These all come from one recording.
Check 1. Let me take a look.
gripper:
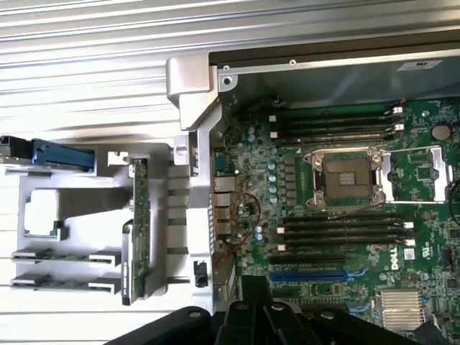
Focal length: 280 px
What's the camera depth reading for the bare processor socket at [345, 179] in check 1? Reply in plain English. Close to 35.0 centimeters.
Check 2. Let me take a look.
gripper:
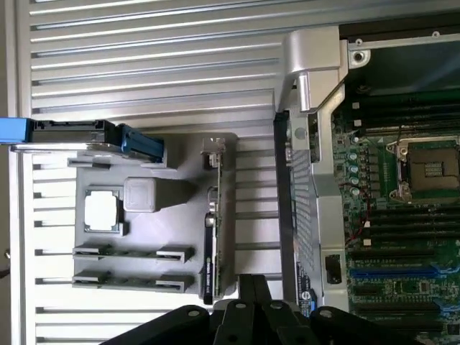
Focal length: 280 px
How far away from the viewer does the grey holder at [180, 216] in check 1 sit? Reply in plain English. 39.1 centimeters.
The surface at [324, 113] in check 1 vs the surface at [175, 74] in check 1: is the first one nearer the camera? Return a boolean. false
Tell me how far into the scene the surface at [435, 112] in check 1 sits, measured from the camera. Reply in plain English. 34.4 centimeters or so.
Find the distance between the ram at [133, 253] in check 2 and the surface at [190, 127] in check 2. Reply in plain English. They're about 18.2 centimeters apart.
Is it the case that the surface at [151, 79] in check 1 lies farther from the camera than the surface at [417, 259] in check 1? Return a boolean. true
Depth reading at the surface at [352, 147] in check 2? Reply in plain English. Estimated at 33.9 centimeters.
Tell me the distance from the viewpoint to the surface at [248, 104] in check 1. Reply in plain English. The surface at [248, 104] in check 1 sits about 32.6 centimeters away.
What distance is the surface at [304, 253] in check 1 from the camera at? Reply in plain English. The depth is 35.2 centimeters.
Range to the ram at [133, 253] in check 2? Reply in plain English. The camera is 36.4 centimeters from the ram at [133, 253] in check 2.
